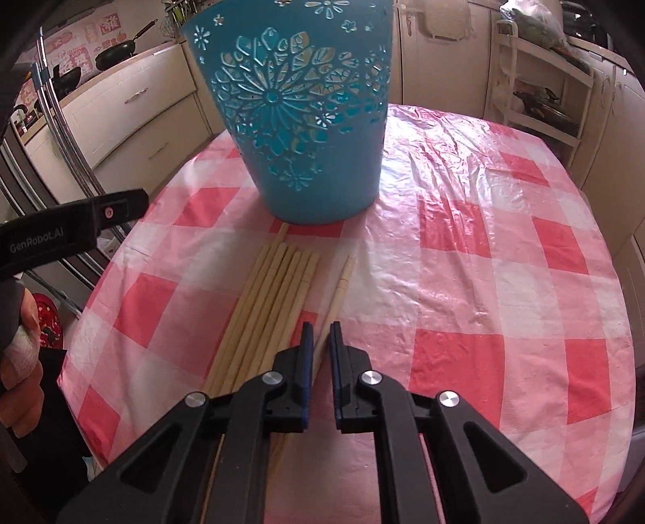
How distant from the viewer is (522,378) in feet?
0.307

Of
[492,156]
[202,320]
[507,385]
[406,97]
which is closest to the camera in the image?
[507,385]

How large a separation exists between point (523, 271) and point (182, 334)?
0.236 metres

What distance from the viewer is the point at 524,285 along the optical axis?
0.412 feet

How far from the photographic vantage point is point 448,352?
4.50 inches

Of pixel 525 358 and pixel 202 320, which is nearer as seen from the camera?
pixel 525 358

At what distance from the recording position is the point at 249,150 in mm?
137

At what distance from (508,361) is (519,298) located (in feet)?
0.147

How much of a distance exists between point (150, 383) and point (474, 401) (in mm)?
191

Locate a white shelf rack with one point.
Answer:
[540, 81]

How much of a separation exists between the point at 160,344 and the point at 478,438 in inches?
7.04

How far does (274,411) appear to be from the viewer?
0.065 meters

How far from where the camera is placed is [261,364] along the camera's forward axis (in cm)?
12.4

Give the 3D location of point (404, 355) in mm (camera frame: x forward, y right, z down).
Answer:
(118, 42, 44)

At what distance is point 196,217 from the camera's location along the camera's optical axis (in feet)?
0.688

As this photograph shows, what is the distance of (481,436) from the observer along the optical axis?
4.6cm

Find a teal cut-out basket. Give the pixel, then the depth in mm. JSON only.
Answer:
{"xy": [298, 120], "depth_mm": 110}

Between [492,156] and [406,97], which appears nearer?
[492,156]

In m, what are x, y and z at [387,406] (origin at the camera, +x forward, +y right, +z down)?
(0.062, 0.019, 0.039)
